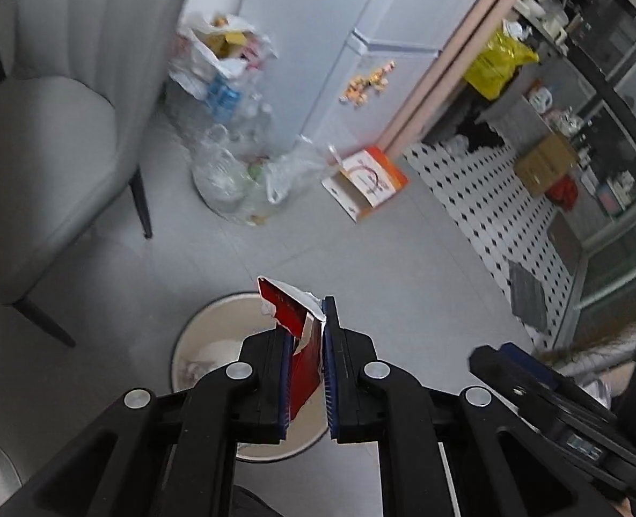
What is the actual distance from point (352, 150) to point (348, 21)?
54.8 centimetres

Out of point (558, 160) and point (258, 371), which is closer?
point (258, 371)

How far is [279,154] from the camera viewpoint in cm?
100.7

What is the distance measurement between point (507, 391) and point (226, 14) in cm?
119.3

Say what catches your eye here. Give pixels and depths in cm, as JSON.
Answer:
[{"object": "round beige trash bin", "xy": [192, 337], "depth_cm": 41.9}]

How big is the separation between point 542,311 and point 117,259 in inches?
73.84

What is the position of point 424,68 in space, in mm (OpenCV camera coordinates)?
(372, -631, 944)

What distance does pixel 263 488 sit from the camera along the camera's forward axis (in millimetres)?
686

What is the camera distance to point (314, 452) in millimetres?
780

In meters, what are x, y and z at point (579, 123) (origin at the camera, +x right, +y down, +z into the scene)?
(2.040, -0.959, 1.776)

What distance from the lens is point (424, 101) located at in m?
1.064

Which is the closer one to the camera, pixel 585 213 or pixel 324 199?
pixel 324 199

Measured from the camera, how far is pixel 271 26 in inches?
32.22

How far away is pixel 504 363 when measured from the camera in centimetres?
15.6

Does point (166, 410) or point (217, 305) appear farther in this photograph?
point (217, 305)

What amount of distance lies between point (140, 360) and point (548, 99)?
2925 millimetres

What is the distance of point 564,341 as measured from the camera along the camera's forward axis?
1.356 meters

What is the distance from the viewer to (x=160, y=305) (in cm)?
78.6
